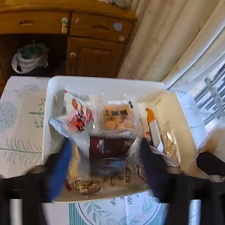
Taking depth into account, the patterned tablecloth near (x=18, y=124) and the white tray near (x=104, y=82) are nine inches apart.
From where the picture was taken, the patterned tablecloth near (x=18, y=124) is about twelve inches away.
From the viewpoint, the white tray near (x=104, y=82) is farther than the point at (x=97, y=223) by approximately four inches.
The camera depth at the point at (x=100, y=63) is thirty-five inches.
From the point at (x=104, y=103) to the point at (x=72, y=44) it is twenty-three inches.
Between the point at (x=30, y=158) and the point at (x=97, y=223), the distance is eight inches.
